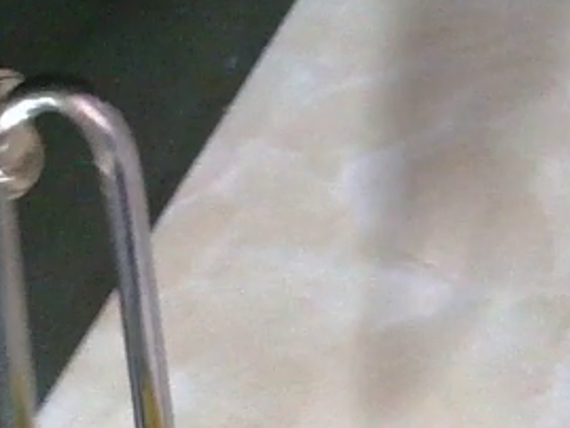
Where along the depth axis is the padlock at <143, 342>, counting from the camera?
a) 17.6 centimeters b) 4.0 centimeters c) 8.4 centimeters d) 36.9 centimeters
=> c
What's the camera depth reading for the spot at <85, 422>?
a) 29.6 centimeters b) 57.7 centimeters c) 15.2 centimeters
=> c
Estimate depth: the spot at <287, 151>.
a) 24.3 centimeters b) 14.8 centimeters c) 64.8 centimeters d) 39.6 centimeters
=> b
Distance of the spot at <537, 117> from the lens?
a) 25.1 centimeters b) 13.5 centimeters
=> b
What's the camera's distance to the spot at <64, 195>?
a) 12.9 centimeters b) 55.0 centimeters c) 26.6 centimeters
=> a
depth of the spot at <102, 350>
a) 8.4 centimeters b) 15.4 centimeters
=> b
